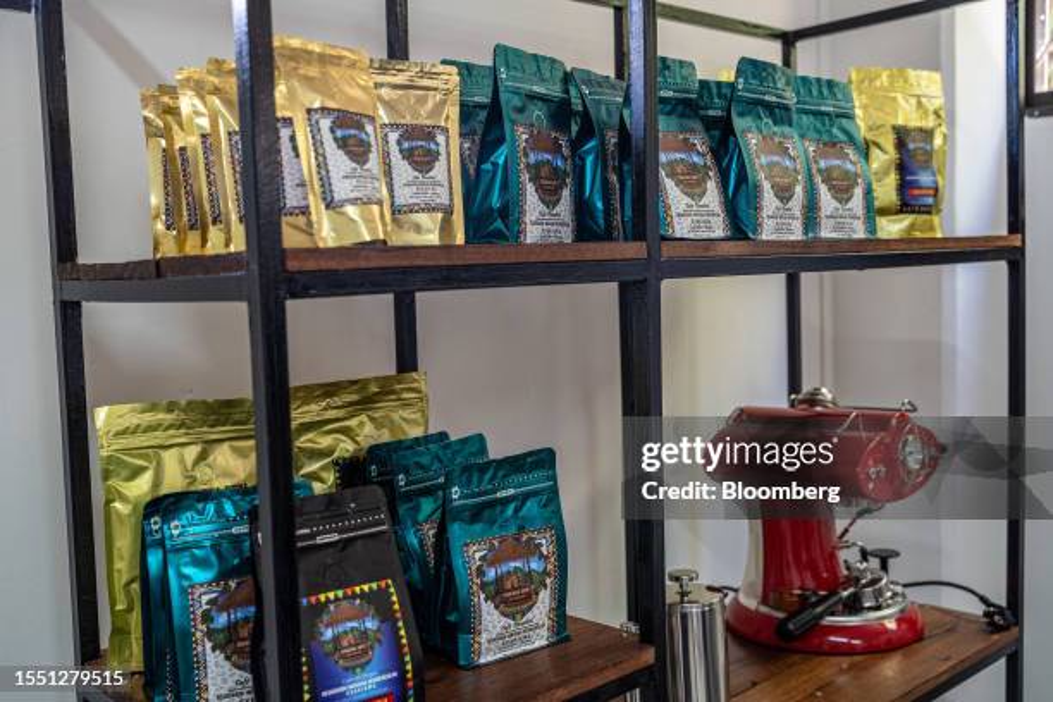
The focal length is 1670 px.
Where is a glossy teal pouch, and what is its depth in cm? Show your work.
Pixel: (504, 560)
Edges: (496, 659), (511, 456)
Apparent size = sqrt((511 - 496)^2 + (659 - 456)^2) = 204 px
Physical size ≈ 23.9 cm
Distance from the camera = focal length * physical size / apparent size = 1670 * 23.9 / 204 = 195.7 cm
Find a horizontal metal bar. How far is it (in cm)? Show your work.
Pixel: (825, 264)
Edges: (663, 270), (1021, 253)
Apparent size = sqrt((1021 - 663)^2 + (270 - 253)^2) = 358 px
Physical size ≈ 44.6 cm
Distance from the camera = focal length * physical size / apparent size = 1670 * 44.6 / 358 = 208.1 cm
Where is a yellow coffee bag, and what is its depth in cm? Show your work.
Pixel: (420, 150)
Edges: (412, 62), (429, 243)
Apparent size = sqrt((429 - 412)^2 + (243 - 62)^2) = 182 px
Physical size ≈ 19.9 cm
Distance from the camera = focal length * physical size / apparent size = 1670 * 19.9 / 182 = 182.6 cm
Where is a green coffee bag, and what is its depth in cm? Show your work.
Pixel: (525, 155)
Edges: (520, 241), (530, 54)
Apparent size = sqrt((530 - 520)^2 + (241 - 54)^2) = 187 px
Physical size ≈ 22.1 cm
Distance from the camera = focal length * physical size / apparent size = 1670 * 22.1 / 187 = 197.4 cm
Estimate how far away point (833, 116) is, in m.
2.366
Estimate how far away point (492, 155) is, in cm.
196.5
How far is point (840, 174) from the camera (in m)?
2.324
